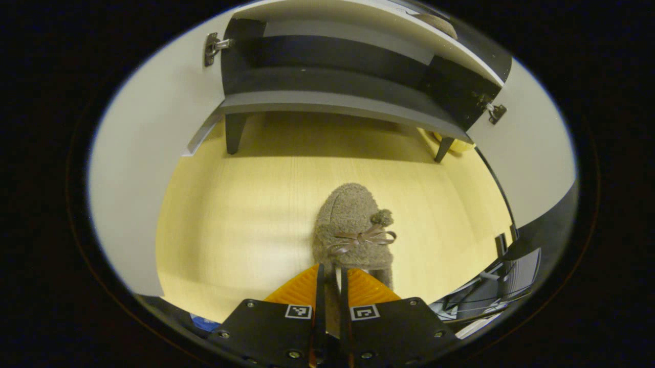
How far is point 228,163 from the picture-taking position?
229mm

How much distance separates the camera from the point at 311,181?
0.757ft

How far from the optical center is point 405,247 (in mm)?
189

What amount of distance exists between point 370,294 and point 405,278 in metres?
0.122

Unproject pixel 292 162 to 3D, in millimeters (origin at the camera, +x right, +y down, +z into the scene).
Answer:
(-56, -42, 247)

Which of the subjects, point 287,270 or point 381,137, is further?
point 381,137

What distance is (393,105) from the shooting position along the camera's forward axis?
199 millimetres

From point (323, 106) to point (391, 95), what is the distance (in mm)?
145

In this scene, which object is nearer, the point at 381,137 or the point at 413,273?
the point at 413,273

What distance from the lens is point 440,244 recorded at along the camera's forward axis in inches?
7.58

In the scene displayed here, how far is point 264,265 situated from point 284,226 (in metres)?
0.059

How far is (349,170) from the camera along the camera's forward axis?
251 millimetres

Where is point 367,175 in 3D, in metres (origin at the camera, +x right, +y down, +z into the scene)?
(0.061, -0.019, 0.252)

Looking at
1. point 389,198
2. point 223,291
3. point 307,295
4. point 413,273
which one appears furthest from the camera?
point 389,198

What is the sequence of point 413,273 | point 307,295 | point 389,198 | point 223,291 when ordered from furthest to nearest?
point 389,198, point 413,273, point 223,291, point 307,295

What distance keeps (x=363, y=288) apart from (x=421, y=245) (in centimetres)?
15.1

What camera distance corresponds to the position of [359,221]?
0.487 ft

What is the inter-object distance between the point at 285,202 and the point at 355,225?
103 millimetres

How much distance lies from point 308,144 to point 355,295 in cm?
25.7

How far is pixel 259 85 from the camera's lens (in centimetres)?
18.0

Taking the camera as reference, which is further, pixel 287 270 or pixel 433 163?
pixel 433 163

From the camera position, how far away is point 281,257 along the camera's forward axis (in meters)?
0.163

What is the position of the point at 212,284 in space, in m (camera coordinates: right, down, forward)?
(-0.140, 0.135, 0.122)
